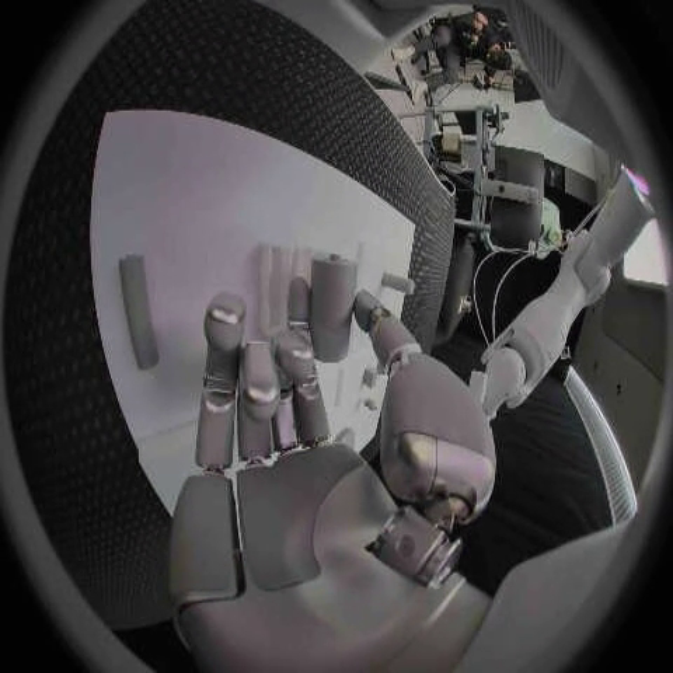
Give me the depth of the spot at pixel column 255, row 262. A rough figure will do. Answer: Maybe 13 centimetres.
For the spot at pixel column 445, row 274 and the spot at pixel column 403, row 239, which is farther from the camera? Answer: the spot at pixel column 445, row 274
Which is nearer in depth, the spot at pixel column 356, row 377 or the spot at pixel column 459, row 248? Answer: The closer one is the spot at pixel column 356, row 377.
